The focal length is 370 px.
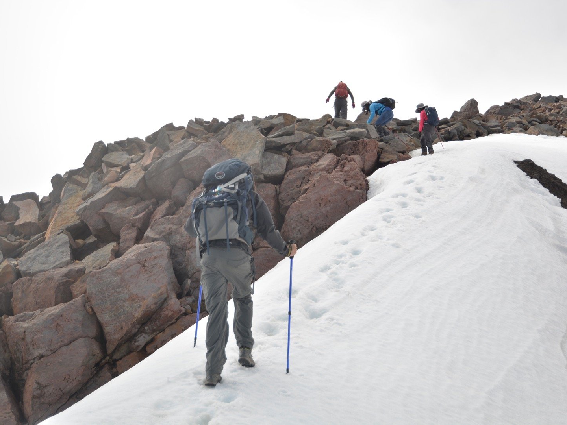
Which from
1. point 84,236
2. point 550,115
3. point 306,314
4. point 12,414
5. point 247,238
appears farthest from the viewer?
point 550,115

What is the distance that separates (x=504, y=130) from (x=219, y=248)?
1020 inches

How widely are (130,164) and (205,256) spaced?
578 inches

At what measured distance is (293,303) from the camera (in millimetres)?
6605

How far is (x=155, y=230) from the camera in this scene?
39.2 feet

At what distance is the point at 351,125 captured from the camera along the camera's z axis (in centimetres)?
1872

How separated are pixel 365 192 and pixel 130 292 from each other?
7.83m

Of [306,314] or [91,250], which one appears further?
[91,250]

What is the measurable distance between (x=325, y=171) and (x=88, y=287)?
8.18 m

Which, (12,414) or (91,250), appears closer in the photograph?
(12,414)

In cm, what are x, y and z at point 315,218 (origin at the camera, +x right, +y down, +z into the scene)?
(98, 17, 1153)

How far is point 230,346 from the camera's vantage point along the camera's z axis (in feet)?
18.3

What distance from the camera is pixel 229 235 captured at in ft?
15.2

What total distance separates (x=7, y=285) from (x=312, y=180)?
1043cm

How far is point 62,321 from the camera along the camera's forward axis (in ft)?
31.1

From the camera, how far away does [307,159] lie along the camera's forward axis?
14.4 m

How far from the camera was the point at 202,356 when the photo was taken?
216 inches

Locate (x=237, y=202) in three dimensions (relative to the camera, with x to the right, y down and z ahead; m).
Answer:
(-0.58, -0.12, 4.70)

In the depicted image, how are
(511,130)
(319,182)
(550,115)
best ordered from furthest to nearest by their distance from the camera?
1. (550,115)
2. (511,130)
3. (319,182)

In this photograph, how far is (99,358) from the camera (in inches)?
370

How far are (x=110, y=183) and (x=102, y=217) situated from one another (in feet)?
10.5

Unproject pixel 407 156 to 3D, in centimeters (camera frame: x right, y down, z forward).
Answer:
(531, -242, 1594)

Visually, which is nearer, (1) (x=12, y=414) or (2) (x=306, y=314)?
(2) (x=306, y=314)
